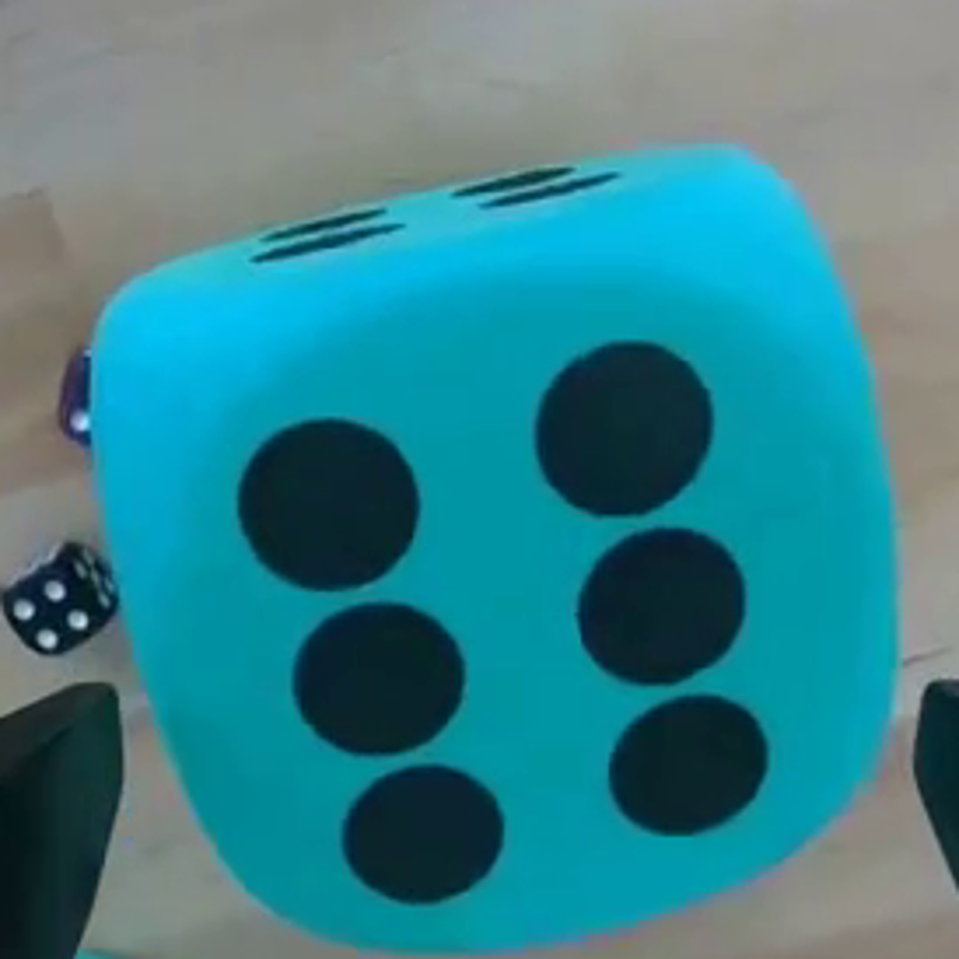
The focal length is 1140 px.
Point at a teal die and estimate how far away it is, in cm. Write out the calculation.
Position in the image: (484, 533)
Edge pixels: (133, 646), (888, 478)
Span in the image = √((888 − 133)² + (646 − 478)²) = 773 px
Actual span ≈ 7.5 cm
Depth = focal length × actual span ÷ span in the image = 1140 × 7.5 ÷ 773 = 11.1 cm
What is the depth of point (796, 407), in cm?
10.6
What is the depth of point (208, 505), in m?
0.10
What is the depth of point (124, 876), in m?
0.21
